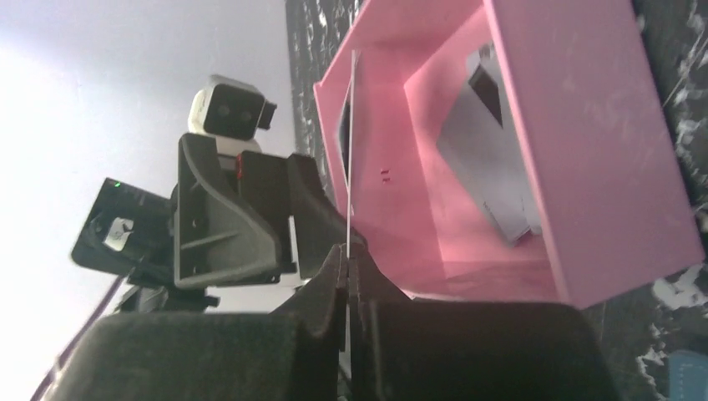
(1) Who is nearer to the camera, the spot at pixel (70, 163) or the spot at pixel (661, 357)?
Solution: the spot at pixel (661, 357)
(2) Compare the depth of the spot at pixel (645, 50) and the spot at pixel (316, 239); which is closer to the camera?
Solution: the spot at pixel (645, 50)
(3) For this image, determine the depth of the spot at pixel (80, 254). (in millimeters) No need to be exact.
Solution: 281 mm
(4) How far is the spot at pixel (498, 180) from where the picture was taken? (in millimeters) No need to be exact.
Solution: 193 mm
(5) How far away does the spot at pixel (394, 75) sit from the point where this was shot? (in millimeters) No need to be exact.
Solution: 267 mm
